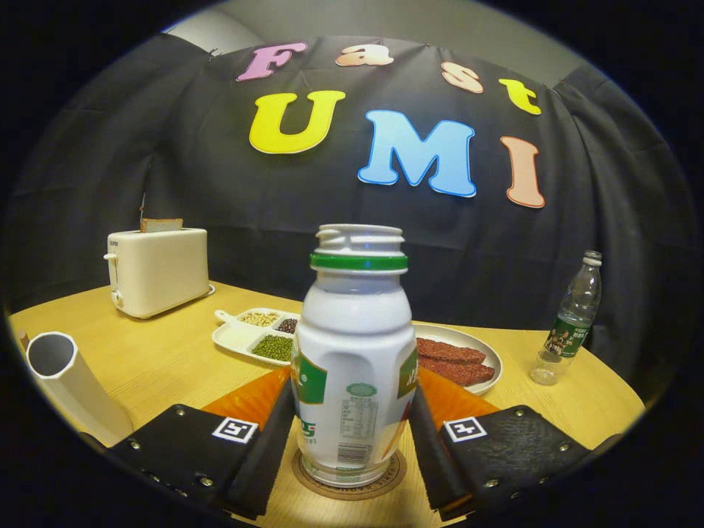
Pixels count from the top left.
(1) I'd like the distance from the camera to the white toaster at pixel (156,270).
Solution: 30.8 cm
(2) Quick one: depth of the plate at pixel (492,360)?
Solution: 27.3 cm
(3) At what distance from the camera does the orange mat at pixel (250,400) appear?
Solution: 8.6 cm
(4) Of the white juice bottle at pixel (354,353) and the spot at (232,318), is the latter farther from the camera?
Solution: yes
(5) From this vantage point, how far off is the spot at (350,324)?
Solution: 8.0 cm
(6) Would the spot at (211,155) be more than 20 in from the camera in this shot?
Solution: yes
